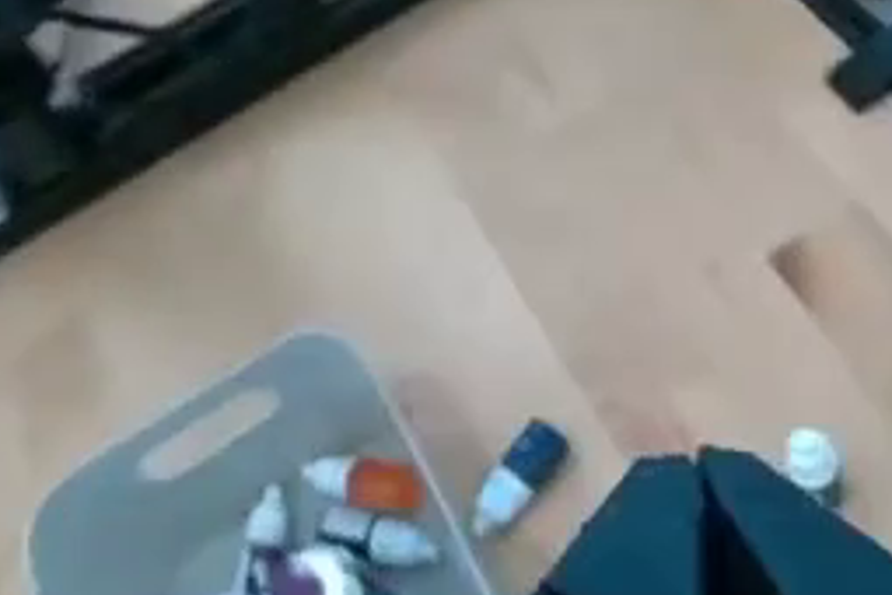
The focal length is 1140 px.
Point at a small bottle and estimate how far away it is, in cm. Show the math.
Pixel: (376, 484)
Endpoints: (308, 481), (420, 489)
Size in pixels = √((420 − 308)² + (489 − 481)²) = 112 px
Physical size ≈ 4.7 cm
Distance from the camera = focal length × physical size ÷ size in pixels = 1140 × 4.7 ÷ 112 = 47.8 cm
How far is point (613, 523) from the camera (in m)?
0.087
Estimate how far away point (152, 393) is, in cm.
51.9
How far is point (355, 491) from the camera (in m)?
0.446
